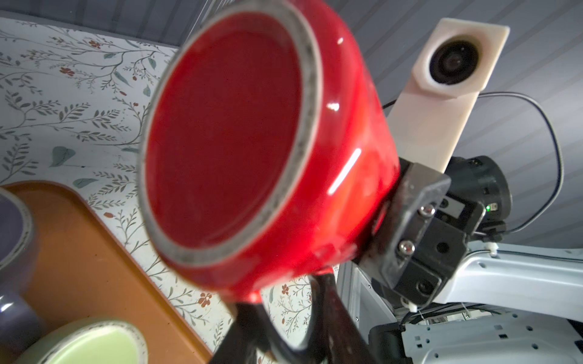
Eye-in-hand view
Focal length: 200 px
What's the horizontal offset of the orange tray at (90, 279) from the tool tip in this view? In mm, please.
210 millimetres left to line up with the orange tray.
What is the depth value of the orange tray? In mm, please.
Somewhere near 214 millimetres.
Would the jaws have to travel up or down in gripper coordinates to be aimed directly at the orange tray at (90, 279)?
To aim directly at the orange tray at (90, 279), the end effector must shift, in its own frame, down.
